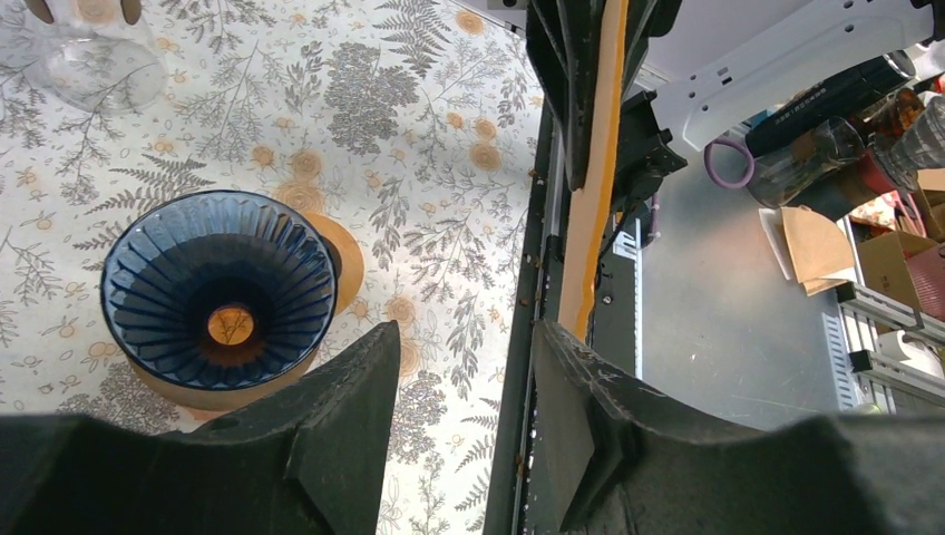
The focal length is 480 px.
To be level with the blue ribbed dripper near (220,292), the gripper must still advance 9 cm.
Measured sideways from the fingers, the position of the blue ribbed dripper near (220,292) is 14 cm to the left.
